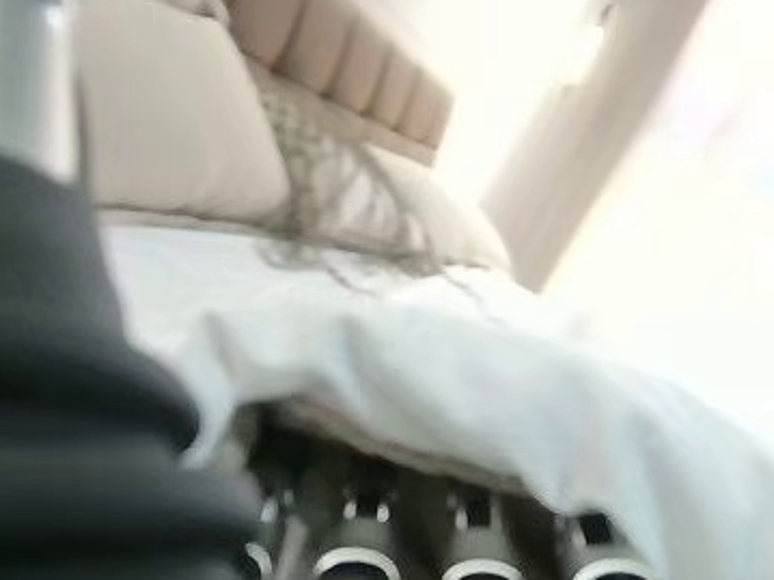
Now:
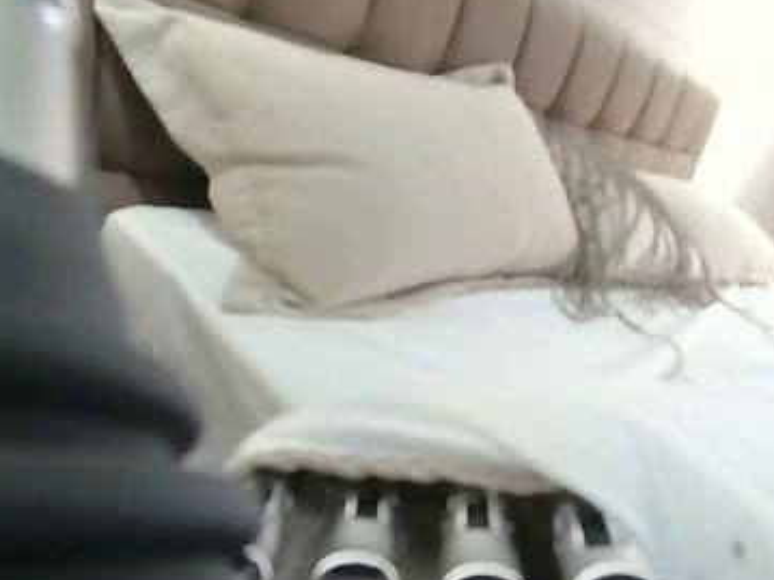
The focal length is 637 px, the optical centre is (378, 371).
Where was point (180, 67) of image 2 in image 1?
out of view
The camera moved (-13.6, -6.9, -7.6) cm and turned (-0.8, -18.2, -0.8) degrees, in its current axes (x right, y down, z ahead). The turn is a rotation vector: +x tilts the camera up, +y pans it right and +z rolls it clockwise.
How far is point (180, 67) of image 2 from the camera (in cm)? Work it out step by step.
In image 1: out of view, so can't triangulate
Estimated depth: about 67.0 cm
